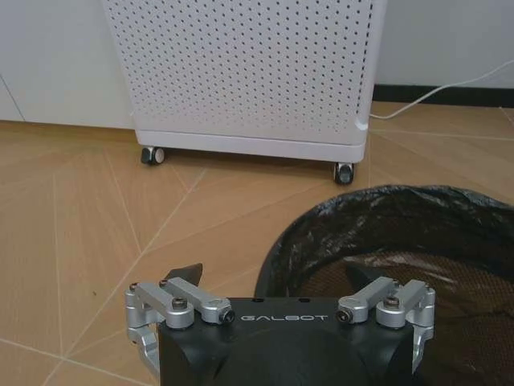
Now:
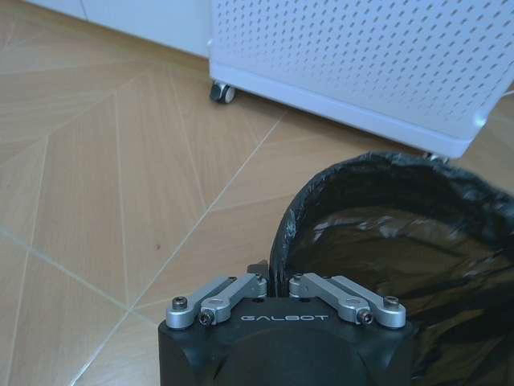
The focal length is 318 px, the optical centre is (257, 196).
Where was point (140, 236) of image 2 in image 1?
[76, 289]
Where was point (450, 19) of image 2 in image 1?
[306, 54]
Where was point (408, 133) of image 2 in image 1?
[313, 150]
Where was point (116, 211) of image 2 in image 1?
[52, 272]
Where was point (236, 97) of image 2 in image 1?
[167, 157]
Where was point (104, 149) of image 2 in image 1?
[41, 222]
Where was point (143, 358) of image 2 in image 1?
out of view
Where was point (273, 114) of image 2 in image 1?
[201, 164]
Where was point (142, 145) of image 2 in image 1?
[79, 212]
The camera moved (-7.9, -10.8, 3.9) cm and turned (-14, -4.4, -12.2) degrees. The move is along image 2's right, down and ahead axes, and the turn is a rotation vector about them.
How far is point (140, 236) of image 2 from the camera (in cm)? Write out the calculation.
Same point in image 1: (76, 289)
Lens distortion: small
Without the rotation = (76, 289) rotated by (14, 4.4, 12.2) degrees = (105, 173)
Parallax in y = 173 - 236 = -63 px
Pixels from centre = 173 - 196 = -23 px
Depth = (focal length * move down - pixels from centre * move ahead) / parallax = (318 * (-10.8) - (-23) * 3.9) / (-63) = (-3434.4 - (-89.7)) / (-63) = -3344.7 / (-63) = 53.1 cm
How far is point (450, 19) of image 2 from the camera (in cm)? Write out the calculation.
Same point in image 1: (306, 54)
Lens distortion: small
Without the rotation = (306, 54) rotated by (14, 4.4, 12.2) degrees = (385, -37)
Parallax in x = 385 - 450 = -65 px
Pixels from centre = 385 - 257 = 128 px
Depth = (focal length * move right - pixels from centre * move ahead) / parallax = (318 * (-7.9) - 128 * 3.9) / (-65) = (-2512.2 - 499.2) / (-65) = -3011.4 / (-65) = 46.3 cm
